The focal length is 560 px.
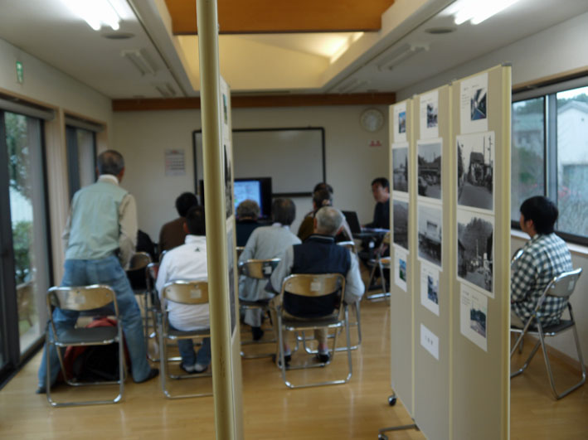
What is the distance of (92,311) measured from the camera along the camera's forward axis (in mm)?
4242

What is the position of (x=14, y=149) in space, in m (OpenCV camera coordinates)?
(-2.29, -0.58, 4.61)

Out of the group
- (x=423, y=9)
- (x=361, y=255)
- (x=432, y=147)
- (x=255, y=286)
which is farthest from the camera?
(x=361, y=255)

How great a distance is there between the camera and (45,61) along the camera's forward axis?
5047mm

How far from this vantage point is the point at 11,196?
442 centimetres

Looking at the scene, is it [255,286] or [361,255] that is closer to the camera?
[255,286]

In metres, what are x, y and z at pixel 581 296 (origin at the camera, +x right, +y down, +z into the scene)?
(2.08, 0.55, 4.06)

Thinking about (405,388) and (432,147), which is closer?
(432,147)

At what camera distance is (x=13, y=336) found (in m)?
4.27

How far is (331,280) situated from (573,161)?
7.64 ft

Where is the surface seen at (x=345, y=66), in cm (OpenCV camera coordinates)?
(55, -165, 605)

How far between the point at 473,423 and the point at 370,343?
255cm

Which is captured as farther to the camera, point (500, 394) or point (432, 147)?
point (432, 147)

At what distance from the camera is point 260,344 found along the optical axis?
15.9 ft

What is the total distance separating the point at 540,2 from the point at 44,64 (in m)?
4.10

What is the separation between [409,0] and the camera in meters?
3.89

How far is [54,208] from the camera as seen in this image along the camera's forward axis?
5.42 m

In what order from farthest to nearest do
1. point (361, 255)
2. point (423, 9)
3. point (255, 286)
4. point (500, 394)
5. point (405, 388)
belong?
point (361, 255), point (255, 286), point (423, 9), point (405, 388), point (500, 394)

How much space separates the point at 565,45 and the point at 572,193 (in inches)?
46.5

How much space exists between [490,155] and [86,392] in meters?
3.22

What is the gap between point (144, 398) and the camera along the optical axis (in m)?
3.79

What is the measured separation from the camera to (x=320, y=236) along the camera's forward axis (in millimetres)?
3918

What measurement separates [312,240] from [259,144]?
15.8 ft
